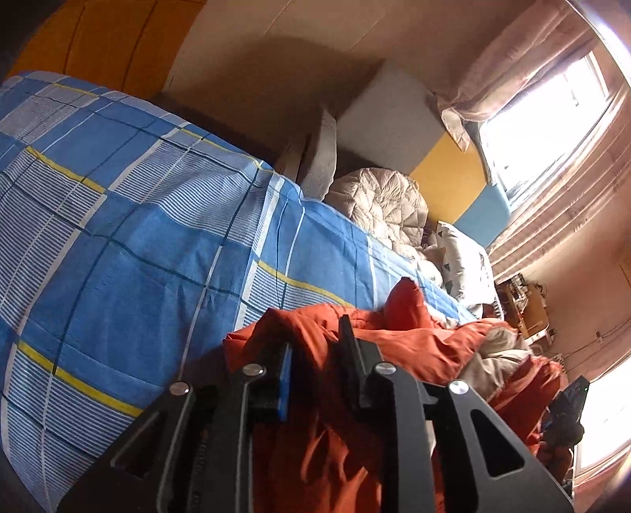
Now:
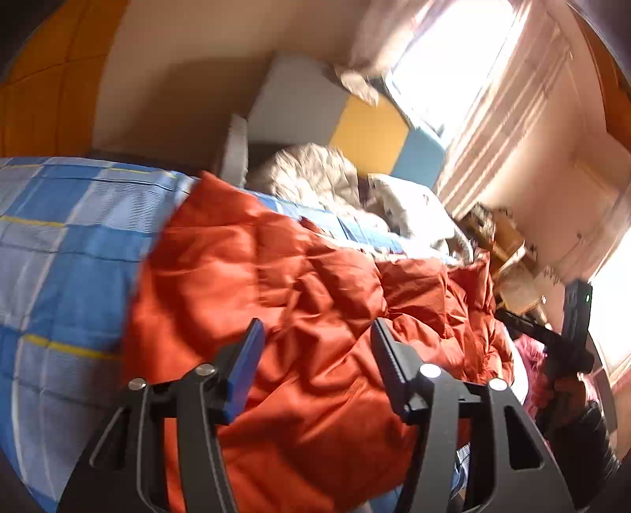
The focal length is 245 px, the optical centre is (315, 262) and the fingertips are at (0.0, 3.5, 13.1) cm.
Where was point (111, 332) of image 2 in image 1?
[148, 381]
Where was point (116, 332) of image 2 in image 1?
[157, 382]
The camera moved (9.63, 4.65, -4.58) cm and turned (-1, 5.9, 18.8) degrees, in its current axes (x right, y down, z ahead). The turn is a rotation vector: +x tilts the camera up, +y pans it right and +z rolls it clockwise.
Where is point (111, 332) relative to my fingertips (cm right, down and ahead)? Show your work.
Same point in image 1: (148, 381)
Lens distortion: too large to triangulate
Estimated depth ~ 15.8 cm
Right of the camera ~ -18.8 cm
Down from the camera ~ 6.4 cm
Offset = (right, down, depth) - fingertips = (-18.8, 6.4, 15.8) - (0.0, 3.5, 13.1) = (-18.8, 2.9, 2.7) cm
Between the fingers? no
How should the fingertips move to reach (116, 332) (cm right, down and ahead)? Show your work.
Same point in image 1: (157, 382)
Lens distortion: too large to triangulate
Estimated depth ~ 16.1 cm
Right of the camera ~ -18.1 cm
Down from the camera ~ 6.3 cm
Offset = (right, down, depth) - fingertips = (-18.1, 6.3, 16.1) - (0.0, 3.5, 13.1) = (-18.1, 2.8, 3.0) cm
Between the fingers? no
